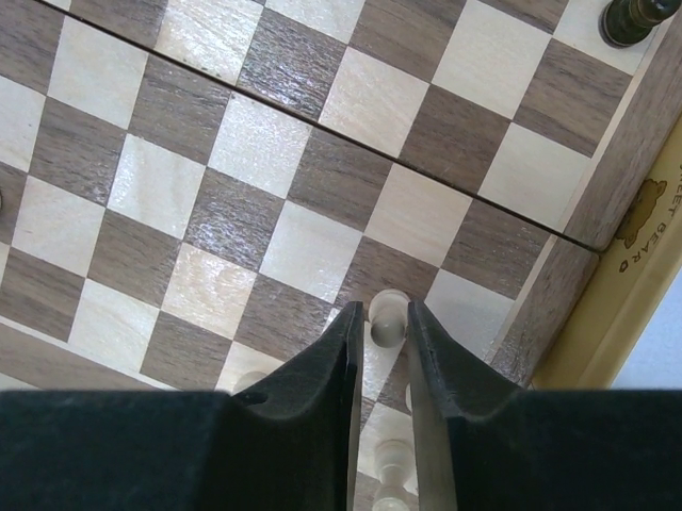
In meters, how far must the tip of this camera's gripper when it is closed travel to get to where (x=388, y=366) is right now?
0.039

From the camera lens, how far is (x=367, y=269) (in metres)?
0.171

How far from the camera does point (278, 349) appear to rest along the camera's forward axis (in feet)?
0.601

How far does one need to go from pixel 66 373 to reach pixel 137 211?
3.02 inches

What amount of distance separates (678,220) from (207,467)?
15.2 centimetres

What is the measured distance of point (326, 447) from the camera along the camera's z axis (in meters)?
0.064

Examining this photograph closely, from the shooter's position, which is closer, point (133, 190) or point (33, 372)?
point (133, 190)

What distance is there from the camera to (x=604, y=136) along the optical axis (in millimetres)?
150

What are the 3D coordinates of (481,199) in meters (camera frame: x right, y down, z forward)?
(0.050, -0.020, 0.160)

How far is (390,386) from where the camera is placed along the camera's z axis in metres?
0.180

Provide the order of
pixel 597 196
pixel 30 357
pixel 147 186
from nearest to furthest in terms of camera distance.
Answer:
pixel 597 196
pixel 147 186
pixel 30 357

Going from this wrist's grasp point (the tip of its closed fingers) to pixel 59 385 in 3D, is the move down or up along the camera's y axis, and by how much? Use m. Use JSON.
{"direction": "down", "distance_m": 0.036}

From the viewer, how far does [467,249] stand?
164 mm

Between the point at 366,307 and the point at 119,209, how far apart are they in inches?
3.86

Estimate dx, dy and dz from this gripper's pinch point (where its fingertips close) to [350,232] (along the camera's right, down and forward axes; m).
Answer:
(-0.011, -0.026, 0.021)

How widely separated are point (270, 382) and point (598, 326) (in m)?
0.121

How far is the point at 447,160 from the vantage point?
0.159m

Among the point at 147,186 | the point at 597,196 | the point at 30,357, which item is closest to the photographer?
the point at 597,196

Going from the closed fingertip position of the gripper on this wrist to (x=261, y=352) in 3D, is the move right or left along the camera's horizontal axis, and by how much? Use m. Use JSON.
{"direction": "left", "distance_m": 0.045}

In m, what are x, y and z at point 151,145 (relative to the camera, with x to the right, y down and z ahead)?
(-0.067, -0.039, 0.173)

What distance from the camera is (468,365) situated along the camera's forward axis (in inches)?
3.52

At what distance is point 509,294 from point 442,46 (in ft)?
0.295

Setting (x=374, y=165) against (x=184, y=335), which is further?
(x=184, y=335)

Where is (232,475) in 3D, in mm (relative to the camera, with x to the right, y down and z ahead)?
(-9, 17, 37)

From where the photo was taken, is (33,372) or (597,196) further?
(33,372)

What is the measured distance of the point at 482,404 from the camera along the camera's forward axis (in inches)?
2.73

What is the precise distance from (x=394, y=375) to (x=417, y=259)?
47 millimetres
